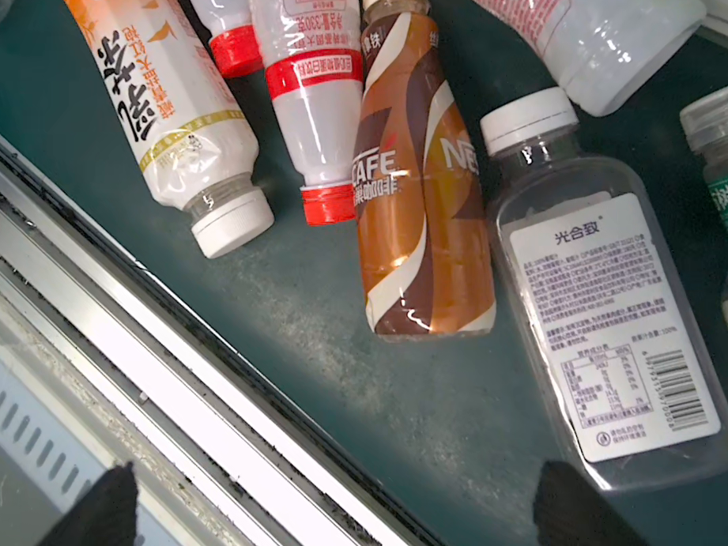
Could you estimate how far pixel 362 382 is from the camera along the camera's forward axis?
11.66 inches

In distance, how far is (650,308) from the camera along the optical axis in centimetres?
22.6

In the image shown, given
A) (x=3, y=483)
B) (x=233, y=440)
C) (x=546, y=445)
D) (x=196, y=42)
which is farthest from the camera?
(x=3, y=483)

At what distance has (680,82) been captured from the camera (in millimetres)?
254

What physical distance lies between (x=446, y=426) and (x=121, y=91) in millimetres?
230

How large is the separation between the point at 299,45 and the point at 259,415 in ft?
0.621

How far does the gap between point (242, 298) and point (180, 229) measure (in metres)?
0.053

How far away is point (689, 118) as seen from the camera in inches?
9.08

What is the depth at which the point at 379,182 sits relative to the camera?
229 mm

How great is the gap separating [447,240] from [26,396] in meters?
0.282

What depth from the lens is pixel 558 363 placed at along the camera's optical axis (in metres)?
0.235

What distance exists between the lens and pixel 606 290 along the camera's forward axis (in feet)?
0.750

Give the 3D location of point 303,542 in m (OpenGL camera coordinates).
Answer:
(-0.034, -0.133, -0.310)

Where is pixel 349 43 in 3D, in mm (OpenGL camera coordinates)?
(-7, 101, -238)

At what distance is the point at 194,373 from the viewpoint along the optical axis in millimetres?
316

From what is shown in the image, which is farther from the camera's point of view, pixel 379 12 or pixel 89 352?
pixel 89 352

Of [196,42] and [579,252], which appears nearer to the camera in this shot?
[579,252]

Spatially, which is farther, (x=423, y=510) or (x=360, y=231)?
(x=423, y=510)

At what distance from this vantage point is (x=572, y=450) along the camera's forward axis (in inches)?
9.45

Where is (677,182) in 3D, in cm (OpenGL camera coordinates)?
(14.6, 4.2, -25.9)

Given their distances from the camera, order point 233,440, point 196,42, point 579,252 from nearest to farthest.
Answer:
point 579,252, point 196,42, point 233,440

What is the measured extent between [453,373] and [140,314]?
0.183 meters

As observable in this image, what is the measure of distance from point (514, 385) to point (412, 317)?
89mm
